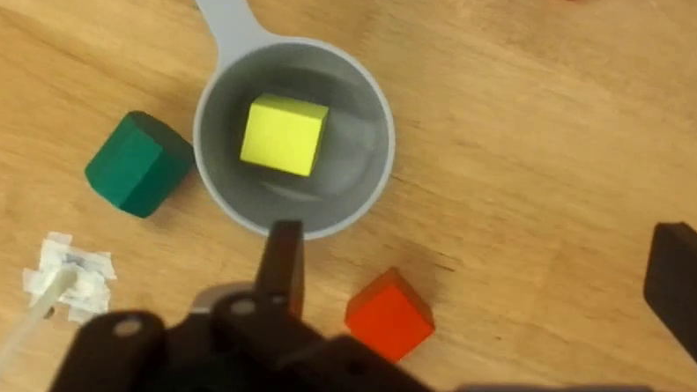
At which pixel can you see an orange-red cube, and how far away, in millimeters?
(390, 316), 311 millimeters

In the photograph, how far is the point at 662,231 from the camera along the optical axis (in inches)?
6.07

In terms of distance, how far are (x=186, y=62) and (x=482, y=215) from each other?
170 mm

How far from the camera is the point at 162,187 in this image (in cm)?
31.0

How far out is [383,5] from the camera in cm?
31.7

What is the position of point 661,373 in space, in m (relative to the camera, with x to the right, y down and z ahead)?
(0.164, 0.093, 0.342)

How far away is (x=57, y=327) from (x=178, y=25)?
0.175 m

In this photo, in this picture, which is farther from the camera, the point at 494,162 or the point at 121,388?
the point at 494,162

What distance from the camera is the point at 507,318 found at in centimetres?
34.1

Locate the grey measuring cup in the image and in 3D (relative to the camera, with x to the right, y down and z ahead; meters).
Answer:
(351, 173), at (0.001, -0.012, 0.328)

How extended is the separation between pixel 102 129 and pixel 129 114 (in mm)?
40

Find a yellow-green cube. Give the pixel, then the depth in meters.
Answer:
(282, 135), 0.298 meters

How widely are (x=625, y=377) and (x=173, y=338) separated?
0.297 metres

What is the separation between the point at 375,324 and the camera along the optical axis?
313 millimetres

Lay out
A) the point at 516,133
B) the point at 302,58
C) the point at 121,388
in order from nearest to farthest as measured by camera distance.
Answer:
the point at 121,388 → the point at 302,58 → the point at 516,133

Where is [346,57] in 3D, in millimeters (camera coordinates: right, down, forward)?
(-1, -57, 264)

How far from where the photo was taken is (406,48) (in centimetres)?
32.0

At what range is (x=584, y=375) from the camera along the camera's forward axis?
344 millimetres

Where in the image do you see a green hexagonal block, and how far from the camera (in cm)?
(138, 164), 29.9 cm

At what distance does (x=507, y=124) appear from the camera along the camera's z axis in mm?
324

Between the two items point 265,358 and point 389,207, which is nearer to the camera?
point 265,358
